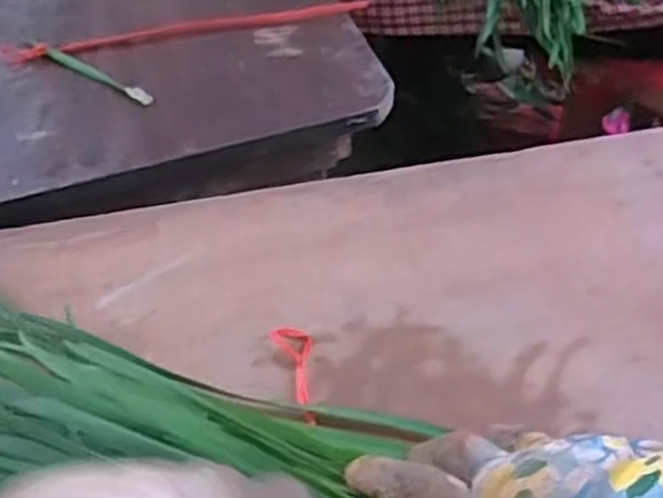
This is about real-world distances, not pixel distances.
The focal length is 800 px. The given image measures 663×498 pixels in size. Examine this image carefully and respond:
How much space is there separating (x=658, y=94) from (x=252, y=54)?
0.412 meters

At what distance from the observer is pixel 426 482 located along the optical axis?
331 millimetres

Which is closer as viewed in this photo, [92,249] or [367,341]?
[367,341]

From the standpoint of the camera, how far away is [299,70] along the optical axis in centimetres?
63.4

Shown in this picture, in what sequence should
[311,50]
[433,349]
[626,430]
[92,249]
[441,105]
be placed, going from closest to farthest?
[626,430] → [433,349] → [92,249] → [311,50] → [441,105]

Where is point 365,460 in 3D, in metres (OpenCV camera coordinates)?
(0.015, 0.096, 0.362)

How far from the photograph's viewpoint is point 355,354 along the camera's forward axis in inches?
18.50

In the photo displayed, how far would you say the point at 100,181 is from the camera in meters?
0.565

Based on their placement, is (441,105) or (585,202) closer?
(585,202)

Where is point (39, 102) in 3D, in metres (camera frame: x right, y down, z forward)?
(-0.227, -0.114, 0.622)

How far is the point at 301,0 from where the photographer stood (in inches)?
27.53

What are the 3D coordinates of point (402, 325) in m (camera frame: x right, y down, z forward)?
(0.043, 0.046, 0.486)

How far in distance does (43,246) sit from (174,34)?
0.236 metres

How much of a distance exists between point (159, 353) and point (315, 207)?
0.486 ft

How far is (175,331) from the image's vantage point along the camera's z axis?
1.600 feet

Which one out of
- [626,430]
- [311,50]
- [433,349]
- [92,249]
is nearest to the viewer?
[626,430]

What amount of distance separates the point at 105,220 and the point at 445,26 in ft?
1.350

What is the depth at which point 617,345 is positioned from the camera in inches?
18.33

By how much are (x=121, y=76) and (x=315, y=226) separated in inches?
8.78

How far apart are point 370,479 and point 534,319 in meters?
0.175

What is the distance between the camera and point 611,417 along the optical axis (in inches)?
17.07

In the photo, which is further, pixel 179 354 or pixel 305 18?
pixel 305 18

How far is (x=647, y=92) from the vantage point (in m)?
0.802
